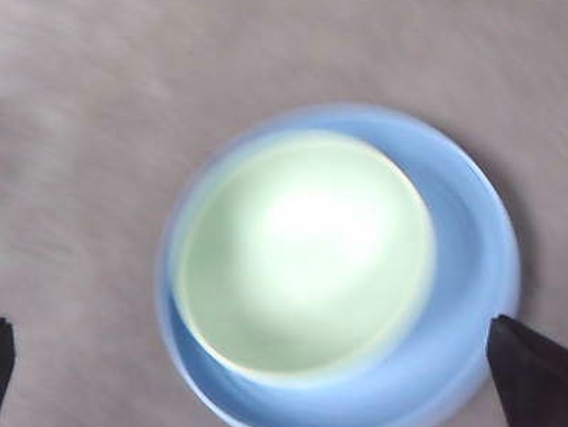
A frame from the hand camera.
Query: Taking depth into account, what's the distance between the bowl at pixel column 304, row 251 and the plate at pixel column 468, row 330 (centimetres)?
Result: Approximately 10.2 cm.
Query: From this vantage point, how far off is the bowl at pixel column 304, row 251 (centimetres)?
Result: Approximately 39.2 cm.
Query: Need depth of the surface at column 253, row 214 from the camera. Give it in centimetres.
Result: Approximately 40.0 cm.
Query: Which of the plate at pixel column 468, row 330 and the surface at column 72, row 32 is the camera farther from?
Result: The surface at column 72, row 32.
